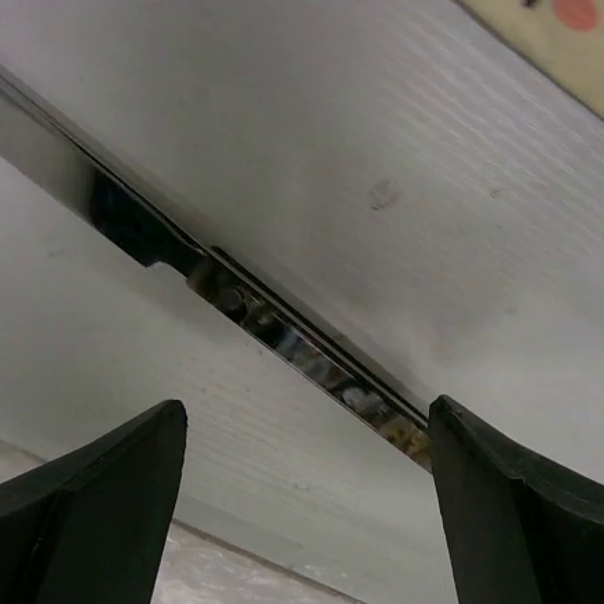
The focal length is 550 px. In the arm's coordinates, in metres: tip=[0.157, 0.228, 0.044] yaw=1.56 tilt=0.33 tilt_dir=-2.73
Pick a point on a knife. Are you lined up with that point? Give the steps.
Knife: pixel (254, 311)
Going straight down, the gripper lands at: (316, 367)
Gap right in the image: about -0.016 m
Gap up in the image: about 0.019 m
Image right, in the arm's axes = (cos(yaw), sin(yaw)) = (cos(1.56), sin(1.56)) = (0.011, 1.000)
Image up, in the arm's axes = (-sin(yaw), cos(yaw)) = (-1.000, 0.011)
Move = gap right * image right + gap up * image up = -0.016 * (0.011, 1.000) + 0.019 * (-1.000, 0.011) = (-0.019, -0.016) m
Target = tip + move = (0.157, 0.228) + (-0.019, -0.016) = (0.138, 0.212) m
Distance to move = sqrt((-0.019)^2 + (-0.016)^2) = 0.025 m
Lined up (within 0.02 m)? 0.025 >= 0.02, so no
